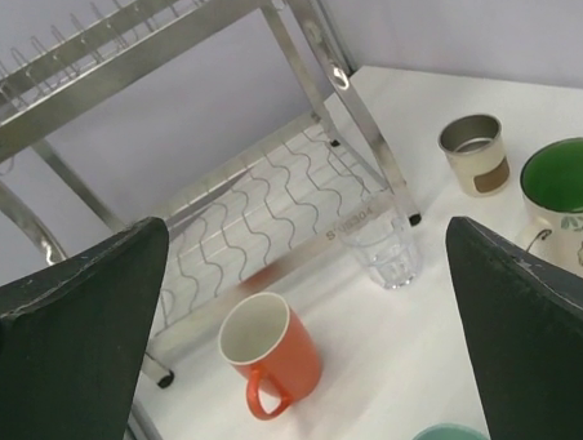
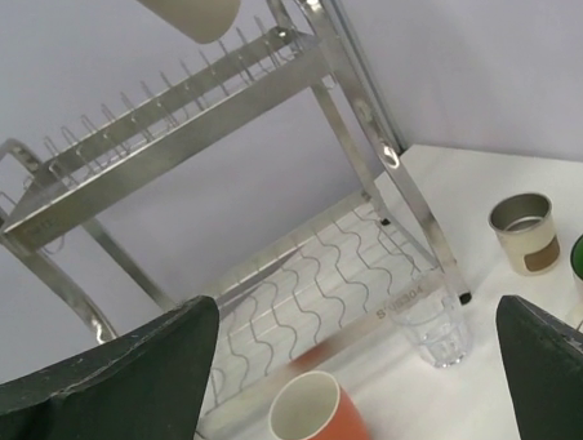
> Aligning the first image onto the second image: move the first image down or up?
down
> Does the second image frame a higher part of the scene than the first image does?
yes
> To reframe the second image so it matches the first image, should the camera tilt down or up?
down
